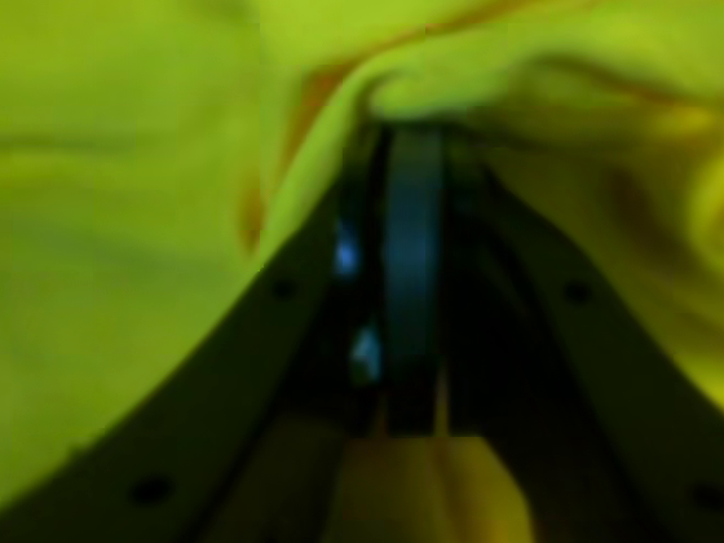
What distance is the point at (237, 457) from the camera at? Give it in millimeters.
64
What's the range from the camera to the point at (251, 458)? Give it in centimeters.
6.6
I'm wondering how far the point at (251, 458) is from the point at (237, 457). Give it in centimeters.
0.2
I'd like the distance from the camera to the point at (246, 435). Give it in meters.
0.066
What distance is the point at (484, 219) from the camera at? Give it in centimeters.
9.4
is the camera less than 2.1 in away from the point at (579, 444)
nope
